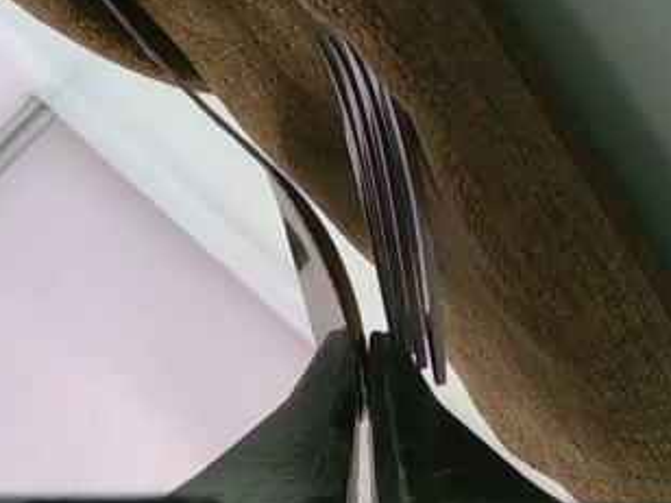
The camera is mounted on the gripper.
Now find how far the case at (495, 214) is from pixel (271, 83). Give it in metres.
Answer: Looks like 0.049m.
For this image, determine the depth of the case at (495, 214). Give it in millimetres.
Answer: Roughly 102mm.
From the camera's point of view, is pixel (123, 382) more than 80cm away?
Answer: yes
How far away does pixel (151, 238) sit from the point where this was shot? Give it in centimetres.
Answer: The depth is 99.9cm.
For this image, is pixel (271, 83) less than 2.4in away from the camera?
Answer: no
